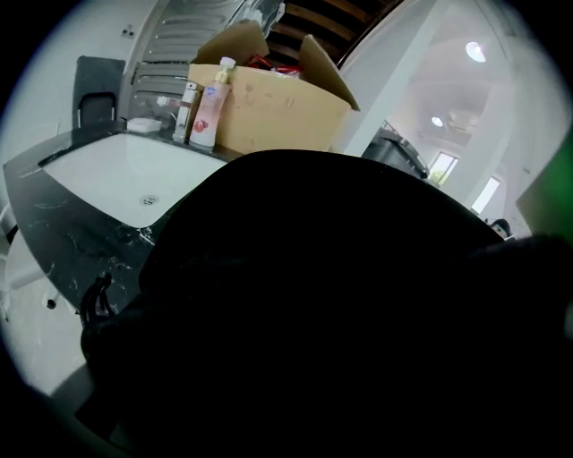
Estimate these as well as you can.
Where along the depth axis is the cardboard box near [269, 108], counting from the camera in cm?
About 30.9 centimetres.
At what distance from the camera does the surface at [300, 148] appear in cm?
About 39.4 centimetres.
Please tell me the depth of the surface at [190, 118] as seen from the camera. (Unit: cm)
About 27.9 centimetres.
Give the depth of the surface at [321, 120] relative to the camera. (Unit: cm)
About 32.6 centimetres.
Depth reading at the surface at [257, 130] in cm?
About 35.6 centimetres.
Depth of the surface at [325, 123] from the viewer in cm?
About 33.3 centimetres.
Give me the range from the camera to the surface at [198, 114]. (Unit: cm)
About 26.7 centimetres.
